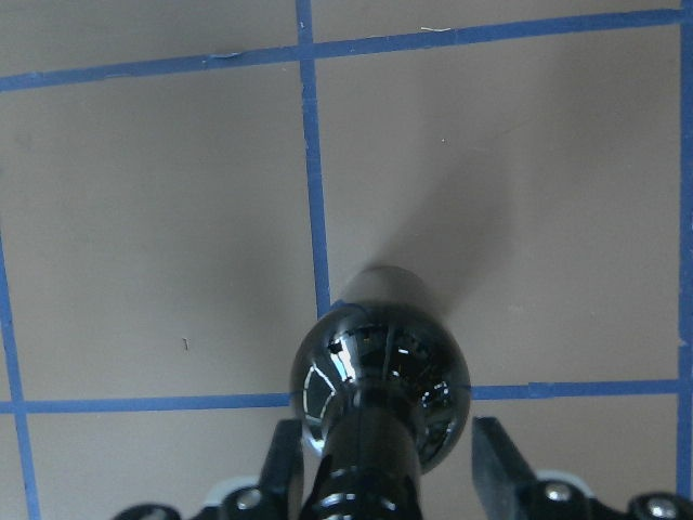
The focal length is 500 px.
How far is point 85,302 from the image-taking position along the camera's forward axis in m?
0.367

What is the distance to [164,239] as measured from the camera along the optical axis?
0.356 m

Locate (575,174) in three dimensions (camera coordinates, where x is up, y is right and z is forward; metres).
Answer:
(0.053, 0.144, 0.325)

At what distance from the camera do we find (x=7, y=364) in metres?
0.379

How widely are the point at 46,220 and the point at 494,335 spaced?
1.083ft

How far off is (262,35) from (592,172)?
0.235m

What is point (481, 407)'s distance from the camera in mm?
348

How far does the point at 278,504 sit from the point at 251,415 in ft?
0.868

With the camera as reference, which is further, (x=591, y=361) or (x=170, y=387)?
(x=170, y=387)

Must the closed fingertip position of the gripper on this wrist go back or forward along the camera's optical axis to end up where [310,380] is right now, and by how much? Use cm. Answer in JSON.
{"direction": "forward", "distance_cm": 2.5}

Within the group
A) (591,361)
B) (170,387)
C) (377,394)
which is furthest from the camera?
(170,387)

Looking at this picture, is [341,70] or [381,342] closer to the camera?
[381,342]

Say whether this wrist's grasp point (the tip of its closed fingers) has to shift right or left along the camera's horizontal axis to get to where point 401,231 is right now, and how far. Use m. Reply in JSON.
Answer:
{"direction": "right", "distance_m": 0.022}

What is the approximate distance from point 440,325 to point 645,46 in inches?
9.62

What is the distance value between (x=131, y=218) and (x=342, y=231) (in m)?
0.152

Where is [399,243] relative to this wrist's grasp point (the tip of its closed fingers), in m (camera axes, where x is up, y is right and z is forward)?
(0.069, 0.020, 0.181)

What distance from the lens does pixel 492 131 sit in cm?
32.7

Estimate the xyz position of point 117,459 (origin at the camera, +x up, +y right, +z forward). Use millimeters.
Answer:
(-154, -179, 379)

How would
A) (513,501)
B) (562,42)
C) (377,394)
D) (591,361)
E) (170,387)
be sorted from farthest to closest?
1. (170,387)
2. (591,361)
3. (562,42)
4. (377,394)
5. (513,501)

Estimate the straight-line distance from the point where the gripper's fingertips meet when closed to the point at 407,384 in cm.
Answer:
2.4

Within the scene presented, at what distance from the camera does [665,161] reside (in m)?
0.319

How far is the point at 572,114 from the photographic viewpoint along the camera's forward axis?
0.321 metres

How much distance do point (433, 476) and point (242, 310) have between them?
0.593 ft

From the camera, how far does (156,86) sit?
1.129 ft

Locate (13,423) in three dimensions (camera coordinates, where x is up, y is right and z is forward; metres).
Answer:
(-0.129, -0.262, 0.384)

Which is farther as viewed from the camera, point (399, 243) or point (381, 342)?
point (399, 243)

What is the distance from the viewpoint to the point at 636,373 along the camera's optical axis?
335mm
